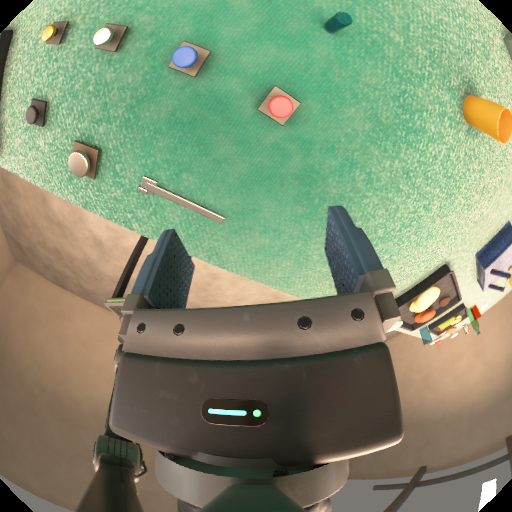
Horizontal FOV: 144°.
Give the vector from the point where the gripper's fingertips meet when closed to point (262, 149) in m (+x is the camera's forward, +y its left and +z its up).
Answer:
(0.187, -0.013, 0.171)

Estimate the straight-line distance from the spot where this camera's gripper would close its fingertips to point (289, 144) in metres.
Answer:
0.26

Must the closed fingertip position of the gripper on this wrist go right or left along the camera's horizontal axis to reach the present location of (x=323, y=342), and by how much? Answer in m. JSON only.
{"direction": "right", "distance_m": 0.022}

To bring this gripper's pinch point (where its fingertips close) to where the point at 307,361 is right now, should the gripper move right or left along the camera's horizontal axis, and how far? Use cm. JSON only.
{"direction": "right", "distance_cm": 1.7}

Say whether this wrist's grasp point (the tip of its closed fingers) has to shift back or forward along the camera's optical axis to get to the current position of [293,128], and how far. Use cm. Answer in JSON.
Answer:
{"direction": "forward", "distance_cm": 15.8}

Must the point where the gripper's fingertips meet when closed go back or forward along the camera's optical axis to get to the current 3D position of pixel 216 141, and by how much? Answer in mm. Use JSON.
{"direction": "forward", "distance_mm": 174}

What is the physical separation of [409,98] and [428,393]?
15.712 ft

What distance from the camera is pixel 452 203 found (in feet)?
1.20

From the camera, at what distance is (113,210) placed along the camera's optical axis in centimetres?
39.2

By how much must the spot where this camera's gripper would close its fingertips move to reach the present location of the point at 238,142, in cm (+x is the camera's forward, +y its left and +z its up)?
(17.7, 2.8, 18.0)

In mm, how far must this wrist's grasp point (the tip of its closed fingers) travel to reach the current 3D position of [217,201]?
291

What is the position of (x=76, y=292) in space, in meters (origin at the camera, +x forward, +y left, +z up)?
(2.203, 2.700, -0.549)

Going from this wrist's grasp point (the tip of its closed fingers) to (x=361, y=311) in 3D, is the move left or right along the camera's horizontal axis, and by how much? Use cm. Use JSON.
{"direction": "right", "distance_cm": 3.6}

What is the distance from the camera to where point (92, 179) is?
0.33m

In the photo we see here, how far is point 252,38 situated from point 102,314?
3.46 m

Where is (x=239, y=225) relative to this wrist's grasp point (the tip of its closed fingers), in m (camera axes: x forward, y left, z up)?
(0.309, 0.034, 0.055)

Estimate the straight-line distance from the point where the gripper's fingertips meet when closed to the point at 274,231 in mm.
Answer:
328

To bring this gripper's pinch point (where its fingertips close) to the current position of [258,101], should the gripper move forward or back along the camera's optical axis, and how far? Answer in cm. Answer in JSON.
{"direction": "forward", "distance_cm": 12.5}

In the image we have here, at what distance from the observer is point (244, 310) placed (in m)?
0.07

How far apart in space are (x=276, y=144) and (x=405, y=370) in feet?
16.05
